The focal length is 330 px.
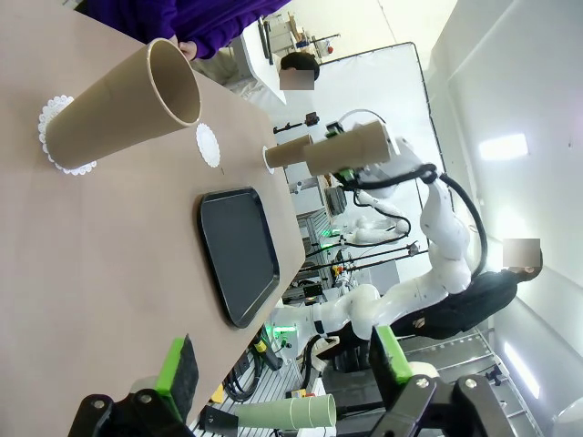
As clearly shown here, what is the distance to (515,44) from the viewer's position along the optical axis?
81.14 inches

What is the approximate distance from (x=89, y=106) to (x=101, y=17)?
0.536 metres

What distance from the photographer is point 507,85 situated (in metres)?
2.371

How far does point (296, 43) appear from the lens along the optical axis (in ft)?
11.630

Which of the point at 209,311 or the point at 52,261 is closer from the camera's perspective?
the point at 52,261

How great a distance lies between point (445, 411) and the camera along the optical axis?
88 mm

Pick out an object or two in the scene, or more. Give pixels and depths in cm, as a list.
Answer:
- flat black rectangular tray (239, 256): 68.4 cm

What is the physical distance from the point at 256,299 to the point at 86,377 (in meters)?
0.471

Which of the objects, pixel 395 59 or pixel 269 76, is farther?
pixel 395 59

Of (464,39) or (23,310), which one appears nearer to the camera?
(23,310)

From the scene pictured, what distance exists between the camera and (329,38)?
365.6 cm

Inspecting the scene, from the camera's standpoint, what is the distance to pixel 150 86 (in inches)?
8.64

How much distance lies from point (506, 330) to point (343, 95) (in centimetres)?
313.0

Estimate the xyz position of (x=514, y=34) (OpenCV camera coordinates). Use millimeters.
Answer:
(1985, -1665, 2022)

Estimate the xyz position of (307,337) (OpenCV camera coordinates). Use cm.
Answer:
(7.4, 38.4, 109.1)

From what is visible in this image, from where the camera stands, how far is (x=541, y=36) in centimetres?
167.5

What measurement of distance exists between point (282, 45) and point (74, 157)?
13.009 ft

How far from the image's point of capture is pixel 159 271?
1.392 feet
